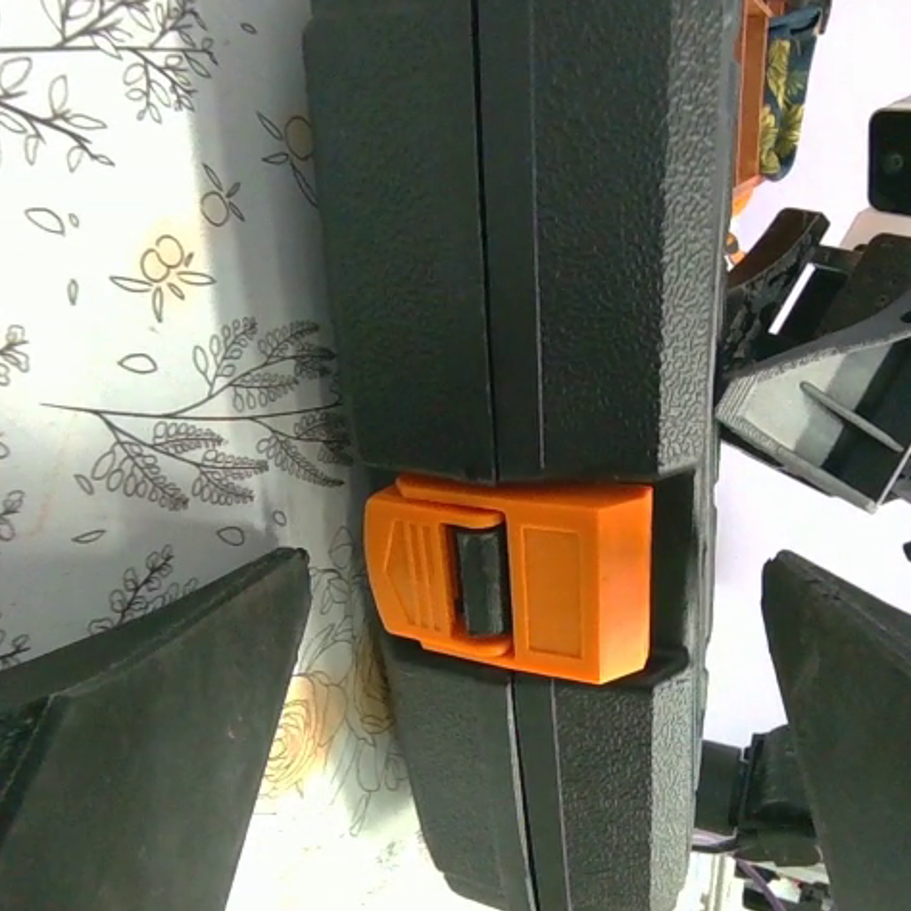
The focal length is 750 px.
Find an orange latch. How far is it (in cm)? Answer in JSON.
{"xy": [577, 539], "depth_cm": 12.4}
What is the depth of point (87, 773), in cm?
7.8
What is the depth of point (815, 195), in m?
0.736
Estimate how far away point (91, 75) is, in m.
0.103
